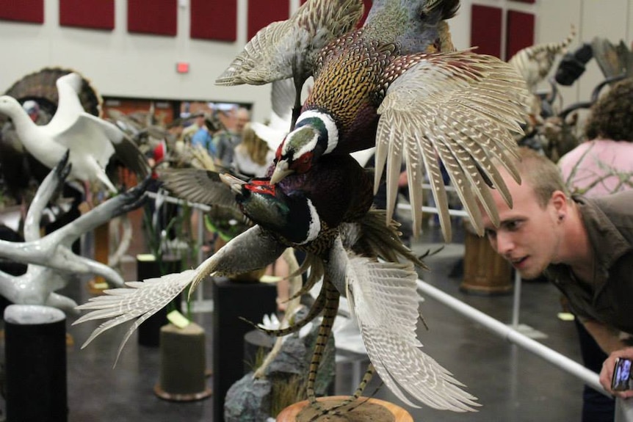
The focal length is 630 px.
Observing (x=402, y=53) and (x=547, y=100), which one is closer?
(x=402, y=53)

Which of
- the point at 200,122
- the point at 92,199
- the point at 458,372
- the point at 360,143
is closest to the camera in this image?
the point at 360,143

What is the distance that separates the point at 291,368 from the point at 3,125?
2.49 meters

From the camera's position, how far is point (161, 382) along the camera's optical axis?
10.3ft

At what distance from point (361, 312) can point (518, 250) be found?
50cm

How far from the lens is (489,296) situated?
5.11m

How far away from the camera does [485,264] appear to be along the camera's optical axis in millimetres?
5156

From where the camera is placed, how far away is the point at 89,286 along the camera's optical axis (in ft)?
16.4

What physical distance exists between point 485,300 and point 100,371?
9.74ft

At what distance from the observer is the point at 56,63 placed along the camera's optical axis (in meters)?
8.19

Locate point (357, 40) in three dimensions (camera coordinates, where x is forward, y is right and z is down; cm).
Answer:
(92, 6, -25)

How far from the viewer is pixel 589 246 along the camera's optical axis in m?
1.31

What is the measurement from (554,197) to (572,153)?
1.59 m

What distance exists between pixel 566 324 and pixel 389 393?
1.81m

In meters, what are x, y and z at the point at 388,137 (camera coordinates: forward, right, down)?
(0.73, 0.08, -0.09)

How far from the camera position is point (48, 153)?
329cm

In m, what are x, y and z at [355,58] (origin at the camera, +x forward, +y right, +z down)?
(0.89, 0.06, -0.22)

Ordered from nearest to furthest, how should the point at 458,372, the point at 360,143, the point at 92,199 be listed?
1. the point at 360,143
2. the point at 458,372
3. the point at 92,199

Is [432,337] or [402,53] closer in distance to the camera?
[402,53]

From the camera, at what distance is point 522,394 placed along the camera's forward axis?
3145 millimetres

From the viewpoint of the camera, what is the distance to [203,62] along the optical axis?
8.77 m

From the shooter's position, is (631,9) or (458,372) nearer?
(458,372)

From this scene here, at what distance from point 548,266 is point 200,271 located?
0.85m
